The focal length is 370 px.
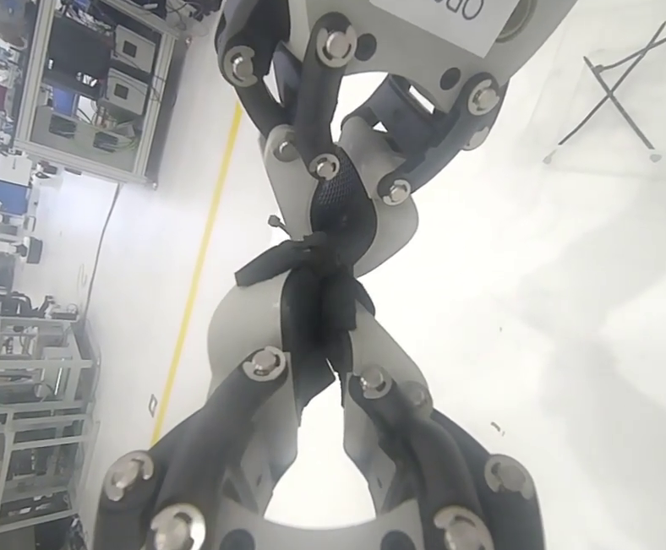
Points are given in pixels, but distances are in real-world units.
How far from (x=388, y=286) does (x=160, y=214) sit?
2.950 meters

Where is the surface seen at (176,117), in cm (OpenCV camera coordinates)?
(-124.5, -123.8, 295.9)

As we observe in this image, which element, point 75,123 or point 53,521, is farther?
point 53,521

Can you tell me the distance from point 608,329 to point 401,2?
0.266 m

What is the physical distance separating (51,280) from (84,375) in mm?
2024

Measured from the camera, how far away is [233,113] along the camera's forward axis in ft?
7.458

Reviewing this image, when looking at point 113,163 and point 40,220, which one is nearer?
point 113,163

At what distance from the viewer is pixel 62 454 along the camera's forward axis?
3465 millimetres

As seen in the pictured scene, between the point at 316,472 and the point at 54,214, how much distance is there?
5.817 metres

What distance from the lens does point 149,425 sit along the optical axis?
2.497 metres

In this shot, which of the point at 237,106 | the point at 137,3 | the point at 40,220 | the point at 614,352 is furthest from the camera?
the point at 40,220

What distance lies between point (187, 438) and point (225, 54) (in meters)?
0.087

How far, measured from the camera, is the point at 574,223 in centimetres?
28.6

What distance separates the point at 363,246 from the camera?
0.420 feet

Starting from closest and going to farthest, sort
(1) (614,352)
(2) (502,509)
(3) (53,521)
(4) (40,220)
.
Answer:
(2) (502,509) → (1) (614,352) → (3) (53,521) → (4) (40,220)

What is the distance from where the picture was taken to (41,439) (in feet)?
10.237

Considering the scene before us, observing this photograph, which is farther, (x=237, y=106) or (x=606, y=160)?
(x=237, y=106)

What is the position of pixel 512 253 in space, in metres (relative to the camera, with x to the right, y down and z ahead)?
(0.146, -0.017, 0.314)

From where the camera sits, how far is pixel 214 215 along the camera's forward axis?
7.467 ft

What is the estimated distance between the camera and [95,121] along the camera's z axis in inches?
114.60

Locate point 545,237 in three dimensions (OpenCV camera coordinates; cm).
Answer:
(16.3, -2.8, 29.8)

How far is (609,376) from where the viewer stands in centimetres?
25.7

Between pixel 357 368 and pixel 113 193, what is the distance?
14.824ft
